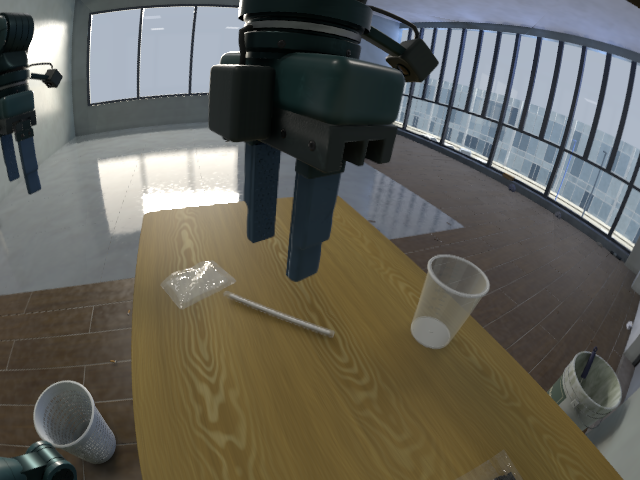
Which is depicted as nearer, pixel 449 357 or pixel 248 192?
pixel 248 192

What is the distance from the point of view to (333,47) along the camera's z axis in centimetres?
11.4

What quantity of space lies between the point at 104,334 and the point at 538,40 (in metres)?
6.519

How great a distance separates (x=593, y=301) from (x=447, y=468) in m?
2.802

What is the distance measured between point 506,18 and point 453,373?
5866 millimetres

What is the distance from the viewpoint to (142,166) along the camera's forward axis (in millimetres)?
3118

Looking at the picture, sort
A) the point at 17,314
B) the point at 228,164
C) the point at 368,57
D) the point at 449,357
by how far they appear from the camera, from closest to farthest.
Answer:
the point at 449,357
the point at 17,314
the point at 228,164
the point at 368,57

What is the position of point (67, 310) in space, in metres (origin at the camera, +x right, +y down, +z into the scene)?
(-1.388, 0.388, 1.191)

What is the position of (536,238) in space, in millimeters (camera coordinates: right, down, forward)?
(2477, -17, 2784)

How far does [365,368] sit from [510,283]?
6.886 feet

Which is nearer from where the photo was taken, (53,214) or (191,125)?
(53,214)

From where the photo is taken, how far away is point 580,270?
7.519 ft

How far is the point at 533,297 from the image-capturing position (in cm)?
183.2

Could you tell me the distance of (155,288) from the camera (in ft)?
1.597

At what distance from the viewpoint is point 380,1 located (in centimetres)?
460.4

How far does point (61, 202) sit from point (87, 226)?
2.589 feet

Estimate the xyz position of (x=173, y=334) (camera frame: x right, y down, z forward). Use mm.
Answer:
(-228, 147, 410)

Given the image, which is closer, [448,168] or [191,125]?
[448,168]

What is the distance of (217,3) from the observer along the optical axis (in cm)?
441.8

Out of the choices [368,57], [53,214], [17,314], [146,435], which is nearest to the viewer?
[146,435]

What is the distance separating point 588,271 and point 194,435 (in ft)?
12.068

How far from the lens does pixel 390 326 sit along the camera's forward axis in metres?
0.490

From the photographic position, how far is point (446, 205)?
3146 millimetres
